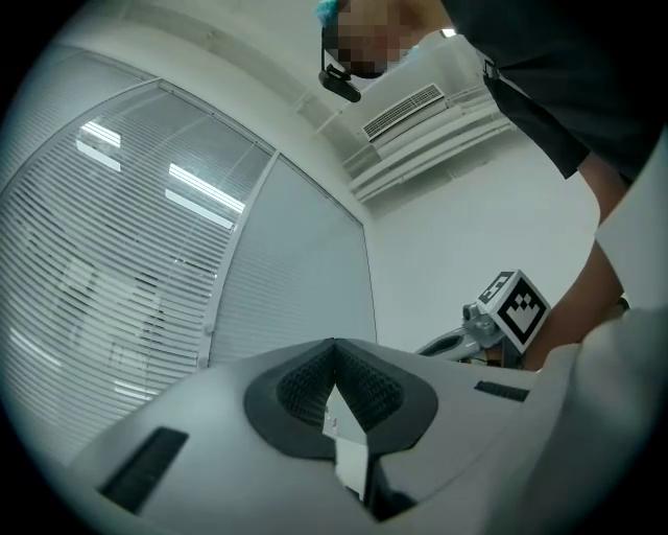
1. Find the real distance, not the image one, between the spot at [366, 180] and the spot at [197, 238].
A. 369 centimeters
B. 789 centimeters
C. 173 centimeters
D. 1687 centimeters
C.
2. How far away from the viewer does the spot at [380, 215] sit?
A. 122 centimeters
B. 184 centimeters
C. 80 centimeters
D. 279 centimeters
B.
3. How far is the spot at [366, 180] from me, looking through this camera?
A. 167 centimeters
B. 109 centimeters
A.
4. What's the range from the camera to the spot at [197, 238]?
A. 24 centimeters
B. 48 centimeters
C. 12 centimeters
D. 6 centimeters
B.
